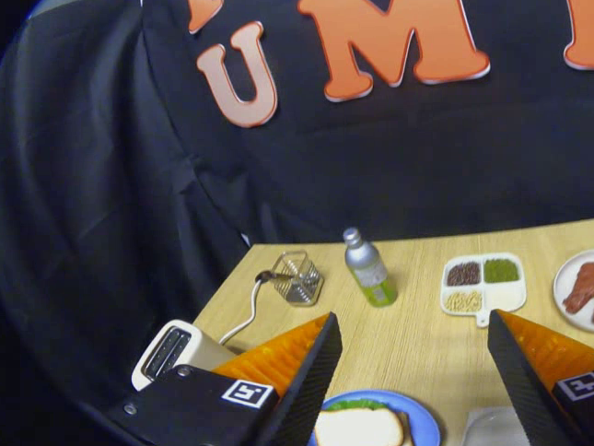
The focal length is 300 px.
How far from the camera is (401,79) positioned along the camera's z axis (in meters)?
0.51

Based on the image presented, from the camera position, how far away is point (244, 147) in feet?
3.07

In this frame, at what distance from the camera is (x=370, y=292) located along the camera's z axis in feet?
1.75

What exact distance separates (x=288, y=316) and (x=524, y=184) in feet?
2.05

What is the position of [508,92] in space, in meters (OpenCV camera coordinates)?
(0.369, -0.279, 0.403)

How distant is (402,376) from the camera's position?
40.9 centimetres

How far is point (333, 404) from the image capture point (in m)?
0.39

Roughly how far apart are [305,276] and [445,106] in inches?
19.80

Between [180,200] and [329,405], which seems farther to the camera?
[180,200]

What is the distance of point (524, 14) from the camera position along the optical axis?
287 mm

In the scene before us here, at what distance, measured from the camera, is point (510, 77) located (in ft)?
1.25

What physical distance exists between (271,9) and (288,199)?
0.64m

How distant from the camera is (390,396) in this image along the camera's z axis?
0.36 meters

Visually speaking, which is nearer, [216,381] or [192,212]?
[216,381]

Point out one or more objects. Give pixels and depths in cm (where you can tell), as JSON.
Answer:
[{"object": "small wire basket", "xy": [297, 277]}, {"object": "white toaster", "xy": [168, 349]}, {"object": "white divided dish", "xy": [483, 283], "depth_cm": 47.5}, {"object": "blue plate", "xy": [426, 432]}, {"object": "wooden worktop", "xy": [413, 349], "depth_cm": 44.6}, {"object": "green label", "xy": [379, 293], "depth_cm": 53.4}]

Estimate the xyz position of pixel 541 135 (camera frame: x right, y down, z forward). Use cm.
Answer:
(45.4, -19.2, 41.4)

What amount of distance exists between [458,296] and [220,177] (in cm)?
96.1

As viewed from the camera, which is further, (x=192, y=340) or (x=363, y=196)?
(x=363, y=196)
